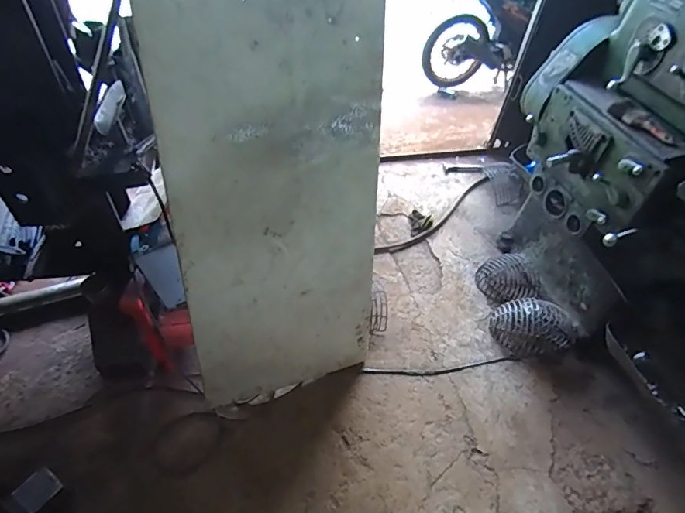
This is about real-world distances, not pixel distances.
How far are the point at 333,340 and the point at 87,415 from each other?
0.85 meters

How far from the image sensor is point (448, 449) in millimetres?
1458

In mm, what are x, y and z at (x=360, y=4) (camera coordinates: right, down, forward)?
(42, -608, 1098)

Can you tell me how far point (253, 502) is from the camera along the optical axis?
132.2 cm

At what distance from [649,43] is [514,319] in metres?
0.98

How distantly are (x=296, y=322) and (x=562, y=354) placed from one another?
102.9cm

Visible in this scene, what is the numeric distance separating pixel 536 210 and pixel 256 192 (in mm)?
1365

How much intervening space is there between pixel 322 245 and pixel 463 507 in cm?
91.1

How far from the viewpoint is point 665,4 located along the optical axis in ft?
4.47

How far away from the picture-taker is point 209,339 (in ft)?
4.32

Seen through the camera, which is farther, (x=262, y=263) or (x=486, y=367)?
(x=486, y=367)

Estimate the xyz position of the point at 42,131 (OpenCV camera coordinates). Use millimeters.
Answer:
(-821, -339, 1194)

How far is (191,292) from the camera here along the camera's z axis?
1.22 m

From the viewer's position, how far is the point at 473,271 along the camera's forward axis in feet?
6.61

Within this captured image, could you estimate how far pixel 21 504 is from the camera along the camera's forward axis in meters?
1.16

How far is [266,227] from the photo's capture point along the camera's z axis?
123.5 centimetres

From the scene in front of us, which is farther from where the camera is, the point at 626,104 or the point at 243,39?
the point at 626,104

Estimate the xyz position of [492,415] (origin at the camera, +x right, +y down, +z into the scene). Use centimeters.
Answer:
(52.2, 55.8, 154.9)

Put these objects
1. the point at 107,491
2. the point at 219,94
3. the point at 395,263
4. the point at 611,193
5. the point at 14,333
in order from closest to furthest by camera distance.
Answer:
1. the point at 219,94
2. the point at 107,491
3. the point at 611,193
4. the point at 14,333
5. the point at 395,263

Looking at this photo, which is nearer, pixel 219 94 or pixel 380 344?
pixel 219 94

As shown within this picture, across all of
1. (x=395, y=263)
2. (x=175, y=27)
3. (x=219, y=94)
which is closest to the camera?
(x=175, y=27)

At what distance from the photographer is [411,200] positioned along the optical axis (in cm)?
234.4

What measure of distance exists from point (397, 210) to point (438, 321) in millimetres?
678
